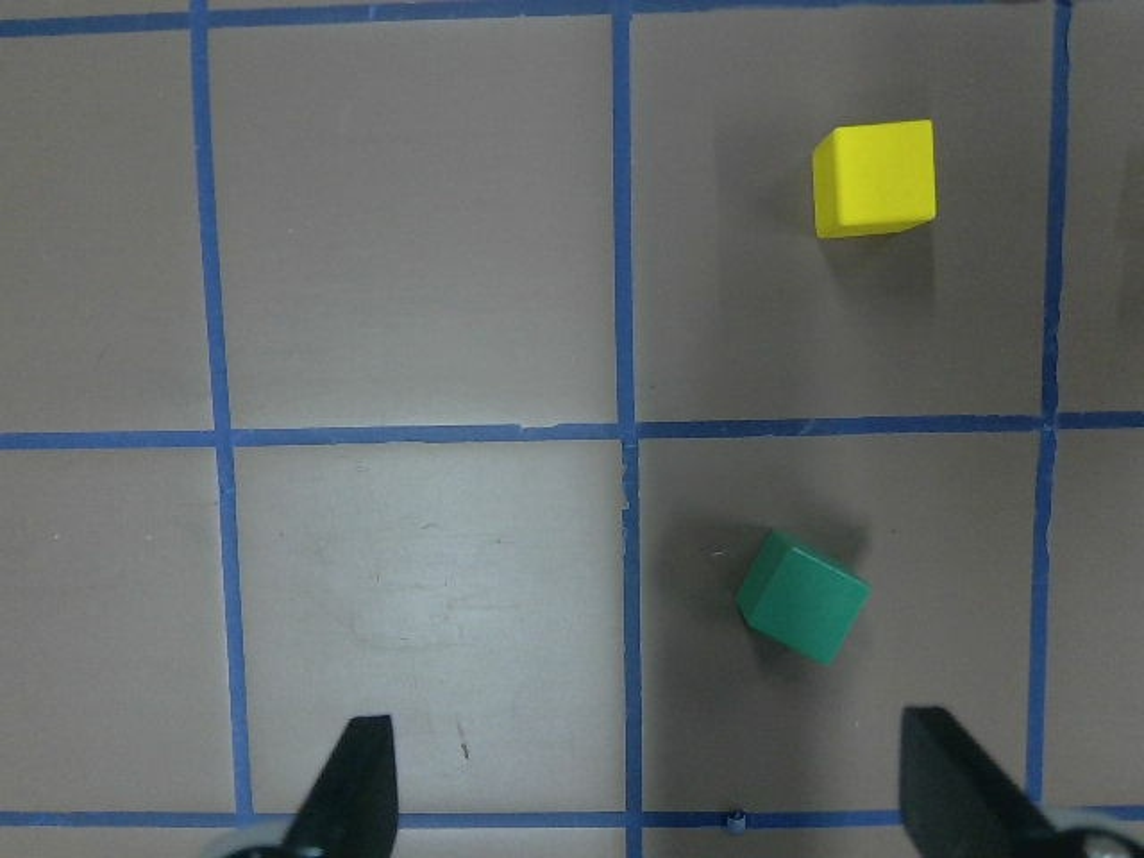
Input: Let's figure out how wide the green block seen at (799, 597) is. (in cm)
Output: Looks like 6 centimeters.
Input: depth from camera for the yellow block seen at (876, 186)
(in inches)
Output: 16 inches from the camera.
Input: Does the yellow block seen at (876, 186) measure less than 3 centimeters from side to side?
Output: No.
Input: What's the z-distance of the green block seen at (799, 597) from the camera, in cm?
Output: It's about 43 centimeters away.
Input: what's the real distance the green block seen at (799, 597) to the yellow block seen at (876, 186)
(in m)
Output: The distance is about 0.21 meters.
